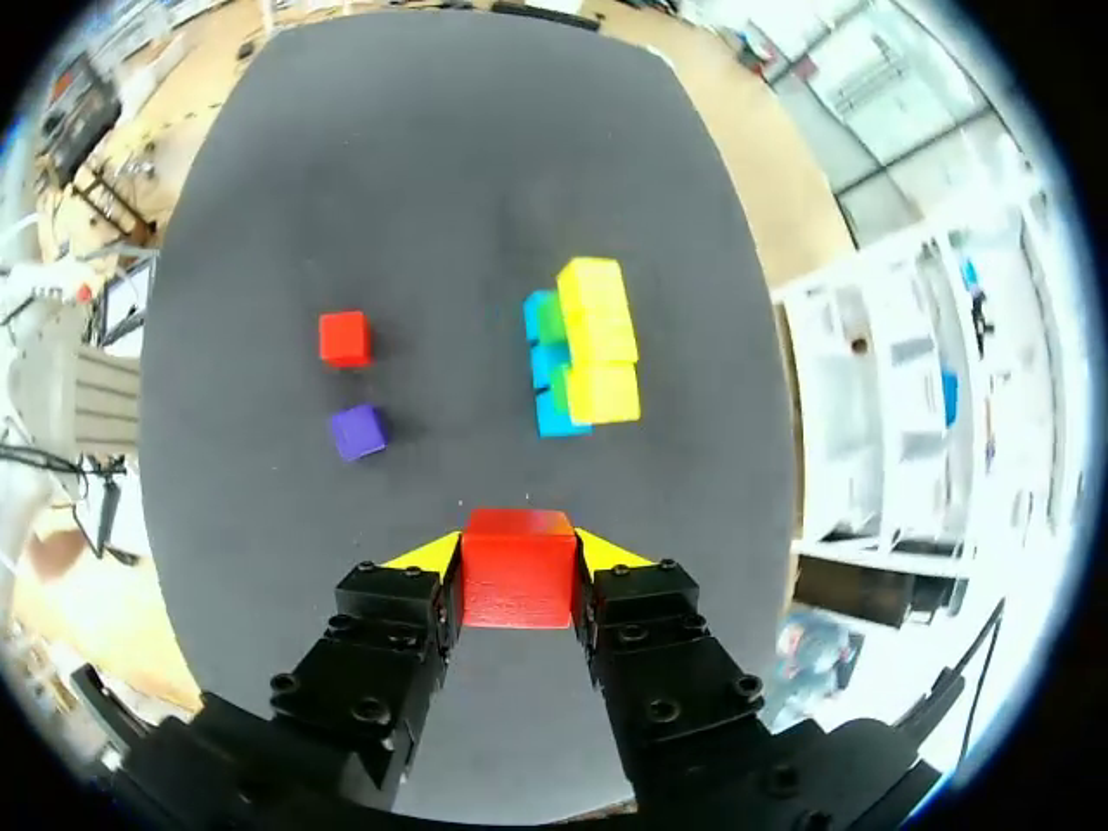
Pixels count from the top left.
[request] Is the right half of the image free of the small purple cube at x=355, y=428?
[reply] yes
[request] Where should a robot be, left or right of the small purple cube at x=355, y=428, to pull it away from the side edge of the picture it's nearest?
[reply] right
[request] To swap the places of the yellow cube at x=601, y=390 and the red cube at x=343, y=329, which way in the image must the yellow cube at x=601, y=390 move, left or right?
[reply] left
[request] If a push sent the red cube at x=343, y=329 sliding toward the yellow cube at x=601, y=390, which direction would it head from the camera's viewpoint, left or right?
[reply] right
